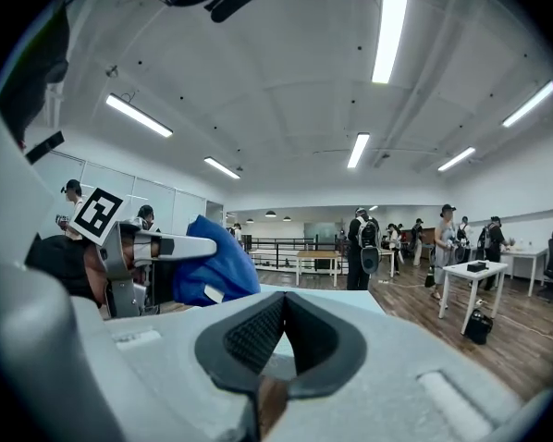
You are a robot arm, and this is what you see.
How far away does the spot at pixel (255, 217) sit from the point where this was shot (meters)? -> around 6.476 meters
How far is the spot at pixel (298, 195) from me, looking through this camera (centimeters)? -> around 443.6 centimeters
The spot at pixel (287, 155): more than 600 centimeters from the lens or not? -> nope
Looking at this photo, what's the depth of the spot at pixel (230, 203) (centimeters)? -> around 519.8 centimeters
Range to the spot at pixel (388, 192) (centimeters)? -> around 355.9 centimeters
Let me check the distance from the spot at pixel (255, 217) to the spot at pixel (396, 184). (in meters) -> around 5.723 meters
